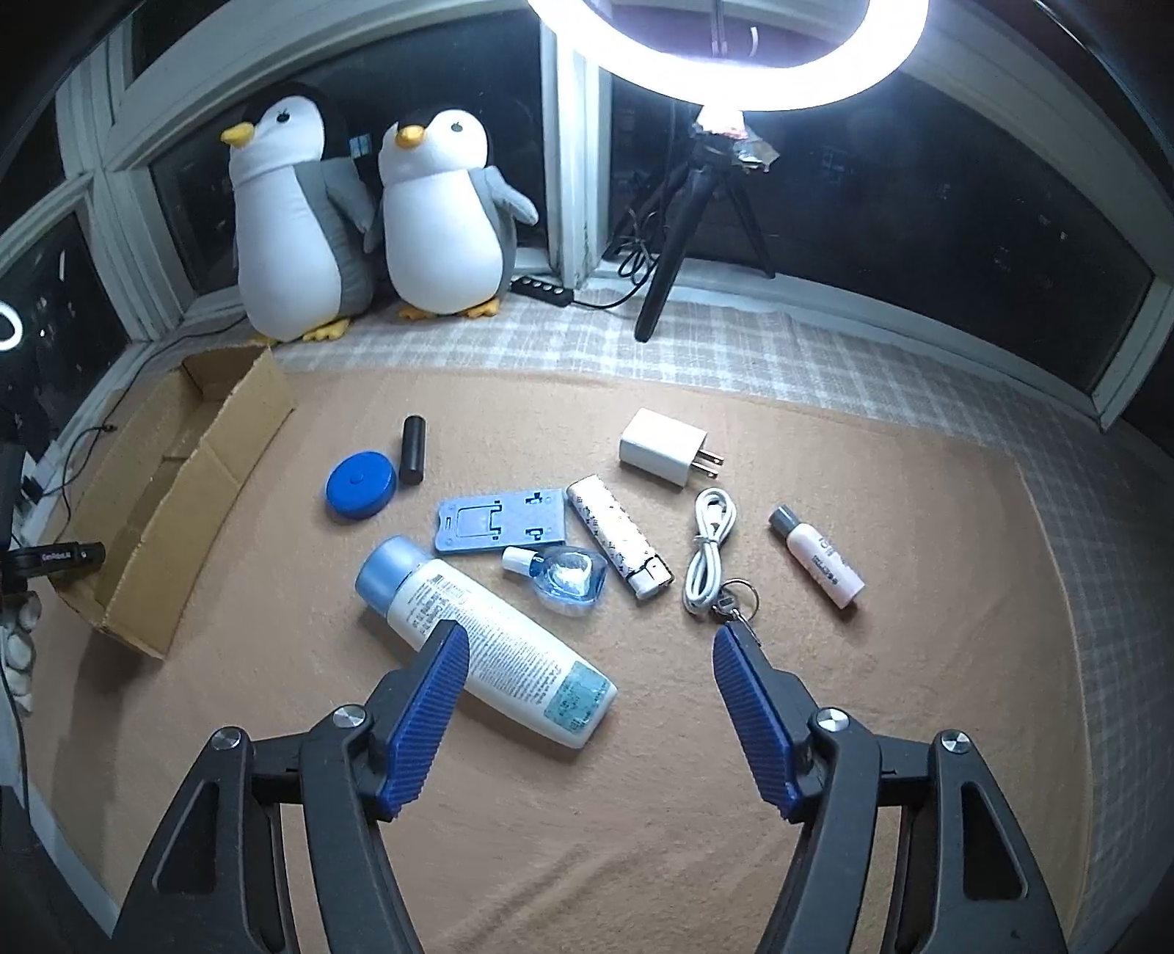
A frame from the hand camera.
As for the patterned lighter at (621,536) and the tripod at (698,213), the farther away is the tripod.
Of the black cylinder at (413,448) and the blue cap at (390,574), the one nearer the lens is the blue cap.
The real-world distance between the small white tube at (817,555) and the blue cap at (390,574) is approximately 232 mm.
